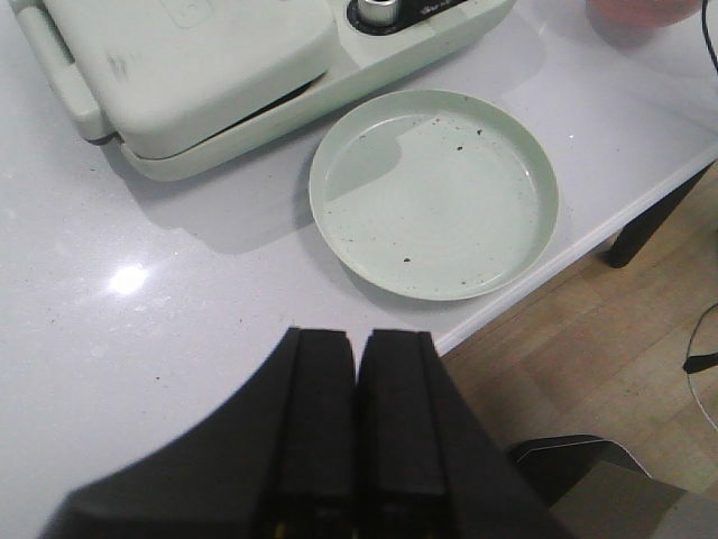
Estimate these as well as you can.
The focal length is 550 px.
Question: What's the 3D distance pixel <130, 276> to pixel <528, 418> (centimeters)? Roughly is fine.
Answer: 96 cm

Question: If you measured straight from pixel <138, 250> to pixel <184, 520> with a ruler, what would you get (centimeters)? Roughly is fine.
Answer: 37 cm

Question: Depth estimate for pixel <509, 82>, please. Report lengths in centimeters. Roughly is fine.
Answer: 48 cm

